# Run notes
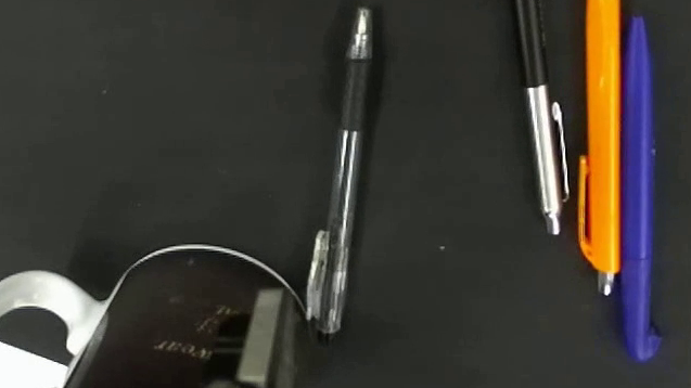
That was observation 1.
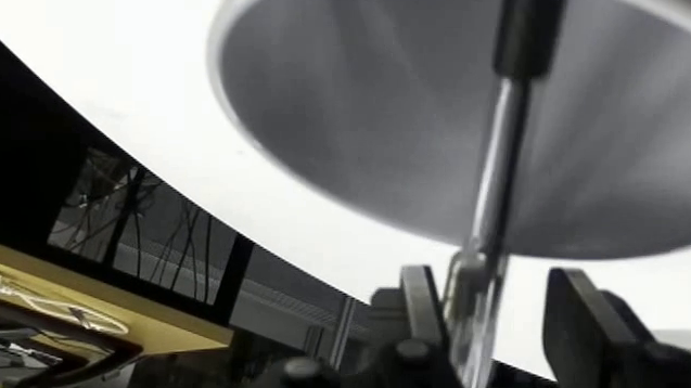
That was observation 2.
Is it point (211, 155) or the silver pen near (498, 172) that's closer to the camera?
The silver pen near (498, 172) is closer.
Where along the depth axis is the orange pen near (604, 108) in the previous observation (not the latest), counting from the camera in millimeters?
244 millimetres, roughly.
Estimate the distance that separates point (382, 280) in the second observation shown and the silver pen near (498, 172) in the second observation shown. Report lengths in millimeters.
Just about 412 millimetres.
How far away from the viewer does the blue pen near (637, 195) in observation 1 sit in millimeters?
257 millimetres.
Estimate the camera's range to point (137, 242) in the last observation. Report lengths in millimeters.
2561 millimetres or so.
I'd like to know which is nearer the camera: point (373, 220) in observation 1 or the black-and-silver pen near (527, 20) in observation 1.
The black-and-silver pen near (527, 20) in observation 1.
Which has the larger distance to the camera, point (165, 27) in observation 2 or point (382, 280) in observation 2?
Looks like point (382, 280) in observation 2.
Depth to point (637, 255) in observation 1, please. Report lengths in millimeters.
Approximately 268 millimetres.
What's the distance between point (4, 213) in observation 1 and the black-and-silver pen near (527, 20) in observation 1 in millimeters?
It comes to 209 millimetres.
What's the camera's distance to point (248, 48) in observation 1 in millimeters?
The camera is 253 millimetres from point (248, 48) in observation 1.
